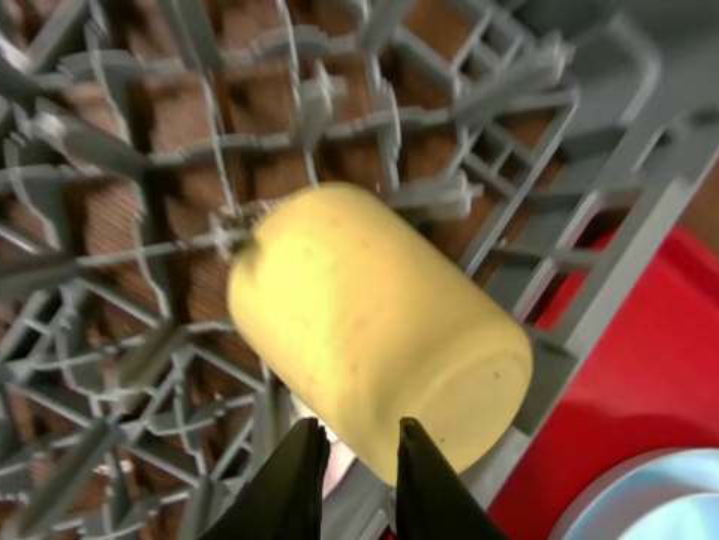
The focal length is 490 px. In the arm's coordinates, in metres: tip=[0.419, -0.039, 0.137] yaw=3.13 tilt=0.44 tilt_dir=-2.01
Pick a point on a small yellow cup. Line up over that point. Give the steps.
Small yellow cup: at (376, 330)
Going straight down, the gripper lands at: (330, 384)
Error right in the image ≈ 0.012 m
Error up in the image ≈ 0.016 m
Image right, in the arm's axes = (cos(yaw), sin(yaw)) = (cos(3.13), sin(3.13)) = (-1.000, 0.012)
Image up, in the arm's axes = (-sin(yaw), cos(yaw)) = (-0.012, -1.000)
Move = error right × image right + error up × image up = 0.012 × (-1.000, 0.012) + 0.016 × (-0.012, -1.000) = (-0.012, -0.016) m
Goal = tip + move = (0.419, -0.039) + (-0.012, -0.016) = (0.407, -0.055) m
Length of the move = √((-0.012)² + (-0.016)²) = 0.02000 m
Already lined up (within 0.02 m)? 0.02000 ≥ 0.02, so no
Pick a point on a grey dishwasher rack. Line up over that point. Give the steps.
Grey dishwasher rack: at (629, 225)
Going straight down, the gripper lands at: (330, 384)
Error right in the image ≈ 0.101 m
Error up in the image ≈ 0.046 m
Image right, in the arm's axes = (cos(yaw), sin(yaw)) = (cos(3.13), sin(3.13)) = (-1.000, 0.012)
Image up, in the arm's axes = (-sin(yaw), cos(yaw)) = (-0.012, -1.000)
Move = error right × image right + error up × image up = 0.101 × (-1.000, 0.012) + 0.046 × (-0.012, -1.000) = (-0.102, -0.045) m
Goal = tip + move = (0.419, -0.039) + (-0.102, -0.045) = (0.317, -0.084) m
Length of the move = √((-0.102)² + (-0.045)²) = 0.111 m
Already lined up (within 0.02 m)? 0.111 ≥ 0.02, so no
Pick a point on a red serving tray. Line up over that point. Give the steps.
Red serving tray: at (691, 392)
Going straight down, the gripper lands at: (330, 384)
Error right in the image ≈ 0.225 m
Error up in the image ≈ -0.044 m
Image right, in the arm's axes = (cos(yaw), sin(yaw)) = (cos(3.13), sin(3.13)) = (-1.000, 0.012)
Image up, in the arm's axes = (-sin(yaw), cos(yaw)) = (-0.012, -1.000)
Move = error right × image right + error up × image up = 0.225 × (-1.000, 0.012) + (-0.044) × (-0.012, -1.000) = (-0.224, 0.047) m
Goal = tip + move = (0.419, -0.039) + (-0.224, 0.047) = (0.195, 0.008) m
Length of the move = √((-0.224)² + 0.047²) = 0.229 m
Already lined up (within 0.02 m)? 0.229 ≥ 0.02, so no
